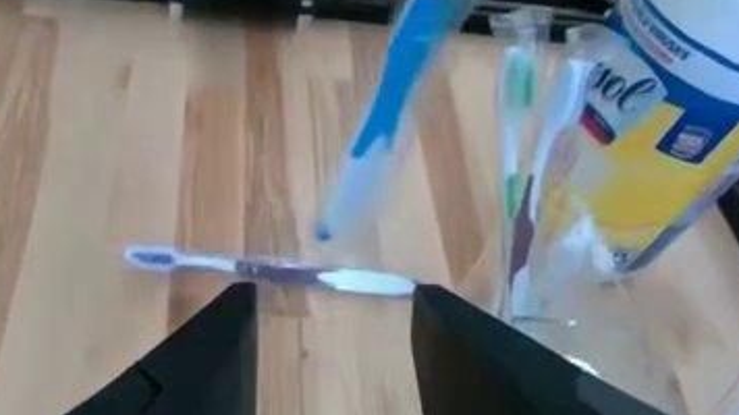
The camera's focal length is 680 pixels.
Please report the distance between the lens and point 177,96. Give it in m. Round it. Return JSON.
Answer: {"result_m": 0.48}
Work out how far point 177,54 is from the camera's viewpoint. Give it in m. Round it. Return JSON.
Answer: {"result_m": 0.51}
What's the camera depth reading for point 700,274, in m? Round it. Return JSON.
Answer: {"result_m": 0.50}
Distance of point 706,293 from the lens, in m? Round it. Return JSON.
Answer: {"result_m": 0.49}
